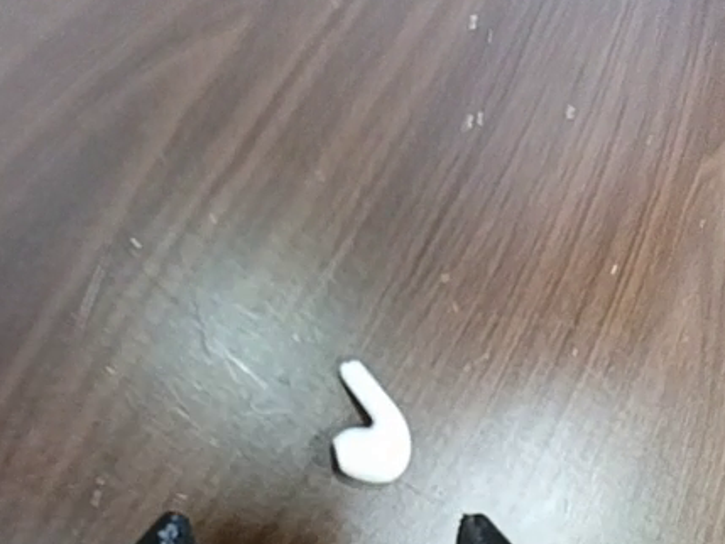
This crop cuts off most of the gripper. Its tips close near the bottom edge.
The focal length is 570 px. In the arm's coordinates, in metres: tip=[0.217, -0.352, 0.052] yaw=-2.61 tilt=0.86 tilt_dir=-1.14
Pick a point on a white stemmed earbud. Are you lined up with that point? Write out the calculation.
White stemmed earbud: pixel (369, 451)
Where the gripper would land if lowered vertically: (305, 529)
Offset right in the image ≈ 0.016 m
Offset up in the image ≈ 0.021 m
Image right, in the arm's axes = (cos(yaw), sin(yaw)) = (cos(-2.61), sin(-2.61)) = (-0.862, -0.507)
Image up, in the arm's axes = (-sin(yaw), cos(yaw)) = (0.507, -0.862)
Move = offset right · image right + offset up · image up = 0.016 · (-0.862, -0.507) + 0.021 · (0.507, -0.862) = (-0.003, -0.026) m
New position = tip + move = (0.217, -0.352) + (-0.003, -0.026) = (0.214, -0.378) m
Length of the move = √((-0.003)² + (-0.026)²) = 0.026 m
Lined up (within 0.02 m)? 0.026 ≥ 0.02, so no
